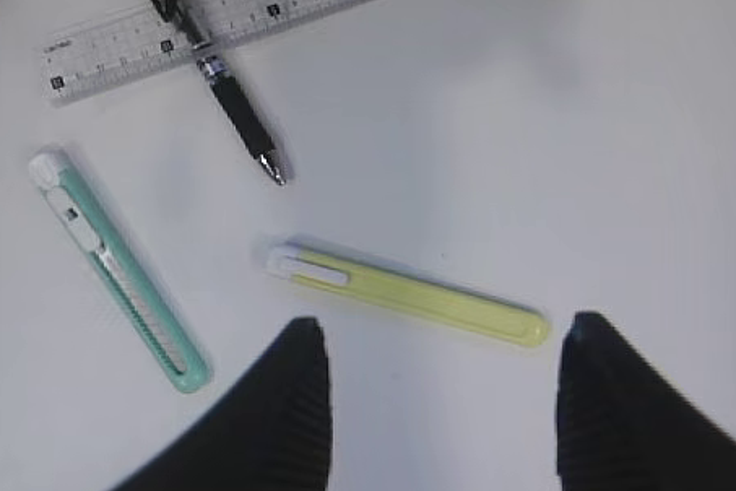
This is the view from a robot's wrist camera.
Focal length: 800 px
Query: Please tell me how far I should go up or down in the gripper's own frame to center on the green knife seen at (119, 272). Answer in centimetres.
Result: It's 11.9 cm down.
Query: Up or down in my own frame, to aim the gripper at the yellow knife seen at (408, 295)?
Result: Move the gripper down.
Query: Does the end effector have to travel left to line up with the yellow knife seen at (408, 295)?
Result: Yes
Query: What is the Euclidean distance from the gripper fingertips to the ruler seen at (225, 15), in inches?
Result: 11.0 in away.
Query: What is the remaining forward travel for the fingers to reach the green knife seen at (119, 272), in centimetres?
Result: About 21.7 cm, forward only.
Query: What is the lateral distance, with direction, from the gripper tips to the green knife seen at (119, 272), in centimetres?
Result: Maybe 14.1 cm left.
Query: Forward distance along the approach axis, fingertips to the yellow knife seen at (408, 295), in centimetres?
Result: It's 20.0 cm.
